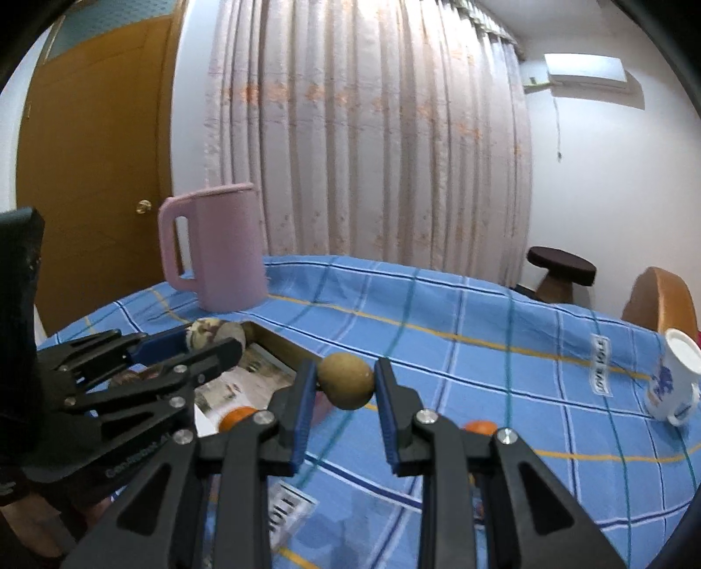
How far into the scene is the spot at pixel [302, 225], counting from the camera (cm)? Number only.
113.8
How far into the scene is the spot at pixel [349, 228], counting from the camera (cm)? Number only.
127.9
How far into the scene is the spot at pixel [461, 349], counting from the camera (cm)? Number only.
32.4
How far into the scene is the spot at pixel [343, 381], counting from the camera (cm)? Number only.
10.8
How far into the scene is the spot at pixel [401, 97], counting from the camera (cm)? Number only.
108.5
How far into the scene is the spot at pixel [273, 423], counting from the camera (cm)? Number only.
7.3
